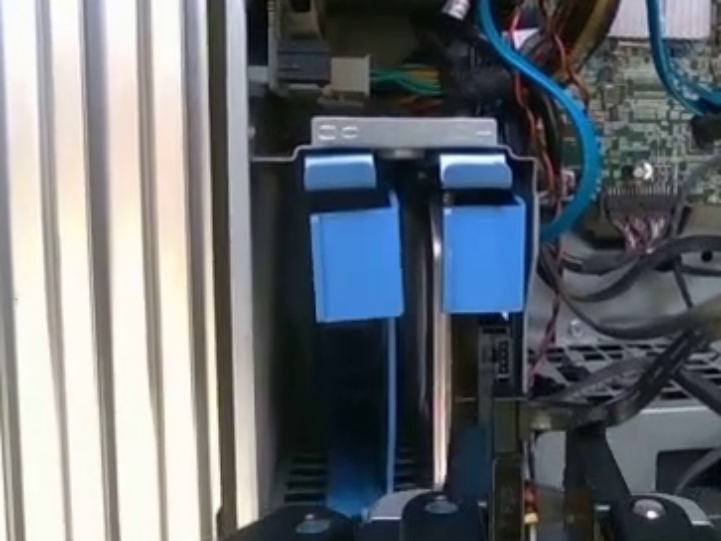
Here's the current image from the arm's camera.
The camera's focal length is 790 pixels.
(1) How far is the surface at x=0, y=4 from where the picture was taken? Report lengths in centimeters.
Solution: 32.4 cm
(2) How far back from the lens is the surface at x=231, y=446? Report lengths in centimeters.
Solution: 18.5 cm
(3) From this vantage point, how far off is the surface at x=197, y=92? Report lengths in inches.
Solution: 13.1 in
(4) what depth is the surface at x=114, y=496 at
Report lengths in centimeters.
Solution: 35.5 cm
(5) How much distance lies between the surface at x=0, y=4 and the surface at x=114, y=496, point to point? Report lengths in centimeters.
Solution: 20.7 cm
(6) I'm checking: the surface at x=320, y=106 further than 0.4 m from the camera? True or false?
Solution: False
